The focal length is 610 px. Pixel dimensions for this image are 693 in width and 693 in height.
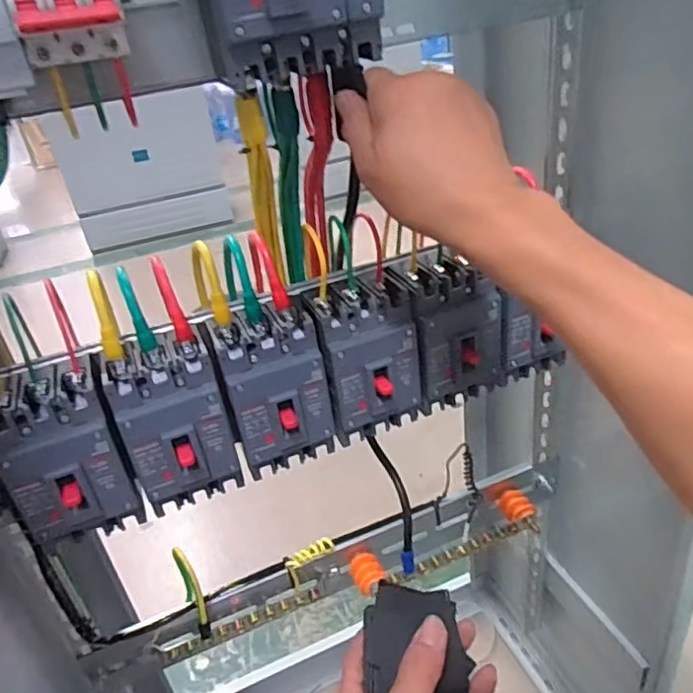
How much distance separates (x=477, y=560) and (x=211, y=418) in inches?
29.29

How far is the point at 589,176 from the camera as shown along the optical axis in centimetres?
57.6

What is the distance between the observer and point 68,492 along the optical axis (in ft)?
1.417

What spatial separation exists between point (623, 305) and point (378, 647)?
26.4 centimetres

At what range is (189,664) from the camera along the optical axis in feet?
3.362

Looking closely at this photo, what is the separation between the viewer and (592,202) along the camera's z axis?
1.888 ft

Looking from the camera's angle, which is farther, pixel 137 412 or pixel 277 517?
pixel 277 517

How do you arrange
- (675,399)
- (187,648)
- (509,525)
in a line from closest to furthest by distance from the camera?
1. (675,399)
2. (187,648)
3. (509,525)

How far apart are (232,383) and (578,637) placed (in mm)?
677

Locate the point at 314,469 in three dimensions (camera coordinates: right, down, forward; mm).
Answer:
(-68, 260, 1292)

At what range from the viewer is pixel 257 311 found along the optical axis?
0.471 metres

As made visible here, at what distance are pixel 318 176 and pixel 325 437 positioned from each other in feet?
0.687

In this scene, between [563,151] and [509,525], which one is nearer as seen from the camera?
[563,151]

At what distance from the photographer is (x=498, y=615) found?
3.423ft

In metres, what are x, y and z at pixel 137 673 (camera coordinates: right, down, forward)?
(-0.216, 0.339, 0.633)

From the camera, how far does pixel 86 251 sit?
8.953 ft

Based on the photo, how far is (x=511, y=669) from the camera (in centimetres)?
95.2

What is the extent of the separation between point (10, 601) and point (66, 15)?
45.5 centimetres

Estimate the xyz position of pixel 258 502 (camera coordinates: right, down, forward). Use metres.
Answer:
(-0.184, 0.325, 1.270)

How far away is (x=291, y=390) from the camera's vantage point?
1.534 ft

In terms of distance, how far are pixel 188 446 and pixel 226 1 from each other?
29.3 cm

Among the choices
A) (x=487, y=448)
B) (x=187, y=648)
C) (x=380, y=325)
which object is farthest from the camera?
(x=487, y=448)

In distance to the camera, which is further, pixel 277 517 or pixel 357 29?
pixel 277 517
